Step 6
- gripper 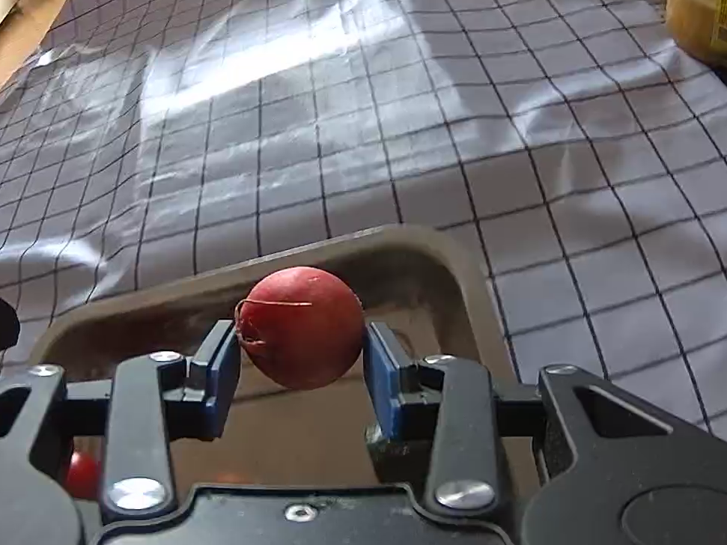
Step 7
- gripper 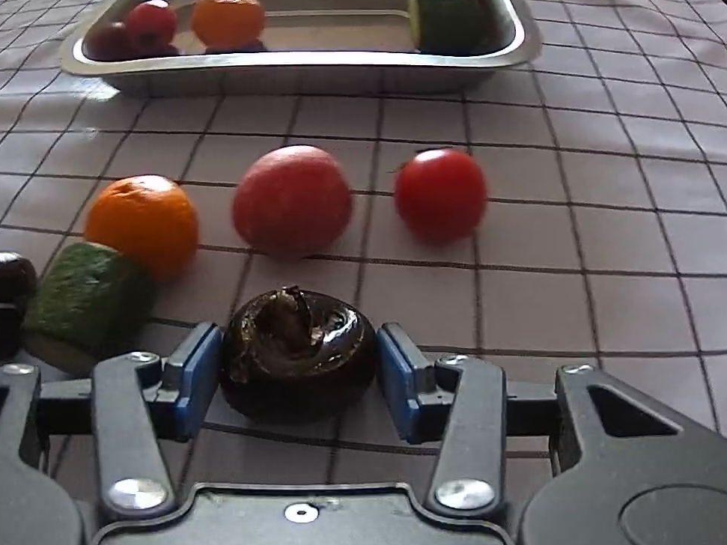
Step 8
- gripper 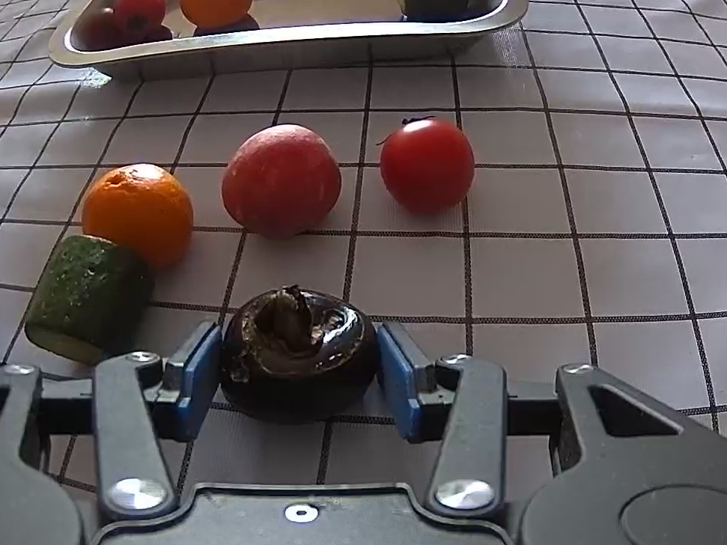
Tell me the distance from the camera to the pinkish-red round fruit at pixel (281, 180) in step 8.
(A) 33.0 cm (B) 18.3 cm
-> B
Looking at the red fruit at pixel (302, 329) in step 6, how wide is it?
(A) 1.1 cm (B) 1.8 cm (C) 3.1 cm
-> C
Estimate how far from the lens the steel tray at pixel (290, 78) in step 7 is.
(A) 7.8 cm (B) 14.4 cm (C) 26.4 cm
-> C
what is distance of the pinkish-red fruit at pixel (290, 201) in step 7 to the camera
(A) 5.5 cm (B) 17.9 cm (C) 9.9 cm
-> B
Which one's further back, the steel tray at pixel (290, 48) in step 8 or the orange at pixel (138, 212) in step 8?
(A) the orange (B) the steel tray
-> B
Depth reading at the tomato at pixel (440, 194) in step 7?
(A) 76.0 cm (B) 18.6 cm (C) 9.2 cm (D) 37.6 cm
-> B
